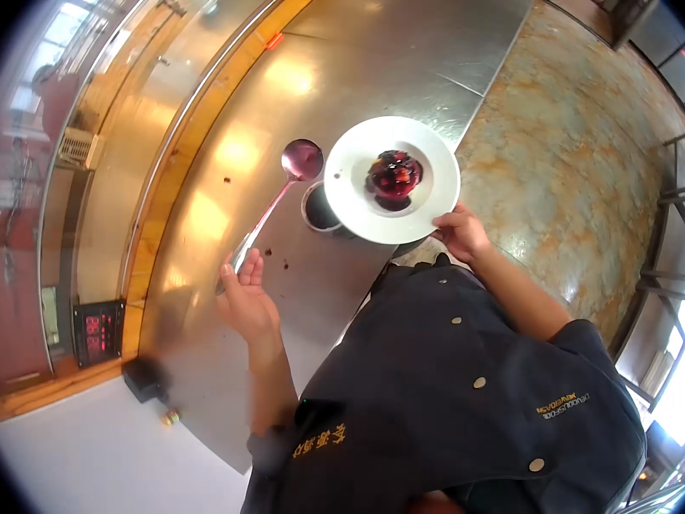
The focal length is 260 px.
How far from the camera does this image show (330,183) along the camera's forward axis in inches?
19.59

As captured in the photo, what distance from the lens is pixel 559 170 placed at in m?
1.195

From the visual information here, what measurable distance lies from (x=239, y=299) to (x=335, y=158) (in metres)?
0.319

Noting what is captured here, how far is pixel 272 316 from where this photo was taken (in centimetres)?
38.5

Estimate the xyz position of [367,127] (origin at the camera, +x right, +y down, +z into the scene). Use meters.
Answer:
(0.046, -0.255, 0.472)

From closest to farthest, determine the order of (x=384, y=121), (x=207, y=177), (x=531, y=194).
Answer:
(x=384, y=121) < (x=207, y=177) < (x=531, y=194)

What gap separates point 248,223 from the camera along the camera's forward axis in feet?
2.954

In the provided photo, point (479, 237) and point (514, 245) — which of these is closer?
point (479, 237)

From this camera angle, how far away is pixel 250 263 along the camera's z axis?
14.85 inches

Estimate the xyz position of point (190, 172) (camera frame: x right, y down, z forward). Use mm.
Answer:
(-644, -357, 936)

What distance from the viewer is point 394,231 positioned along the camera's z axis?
475mm

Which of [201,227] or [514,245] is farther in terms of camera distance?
[514,245]

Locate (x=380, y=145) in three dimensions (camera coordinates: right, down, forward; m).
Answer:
(0.071, -0.216, 0.475)

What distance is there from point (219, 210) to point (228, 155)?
217 millimetres

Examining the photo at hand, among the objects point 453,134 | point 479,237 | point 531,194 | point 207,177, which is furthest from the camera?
point 531,194

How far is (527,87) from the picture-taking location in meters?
1.148

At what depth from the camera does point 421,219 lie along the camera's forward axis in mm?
465

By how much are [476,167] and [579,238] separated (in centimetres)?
85.6

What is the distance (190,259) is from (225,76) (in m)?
0.771

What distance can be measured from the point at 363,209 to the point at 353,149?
12.2 cm

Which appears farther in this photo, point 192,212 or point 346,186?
point 192,212

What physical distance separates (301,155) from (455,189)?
0.929 feet

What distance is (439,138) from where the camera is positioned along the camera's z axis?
44.3 centimetres
